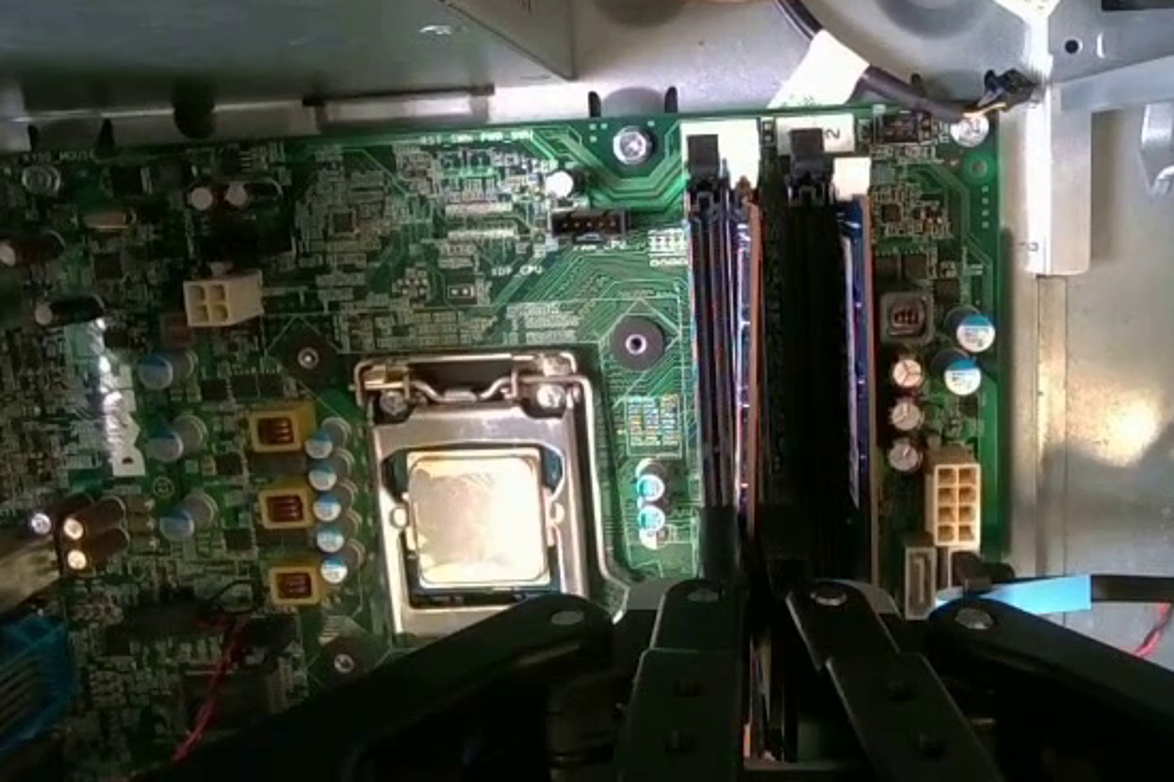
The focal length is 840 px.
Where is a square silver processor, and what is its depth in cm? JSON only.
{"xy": [476, 499], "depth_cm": 18.9}
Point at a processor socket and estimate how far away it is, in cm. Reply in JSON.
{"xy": [480, 440], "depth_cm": 18.8}
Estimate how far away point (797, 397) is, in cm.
16.8
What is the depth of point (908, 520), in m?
0.18
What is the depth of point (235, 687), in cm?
20.3
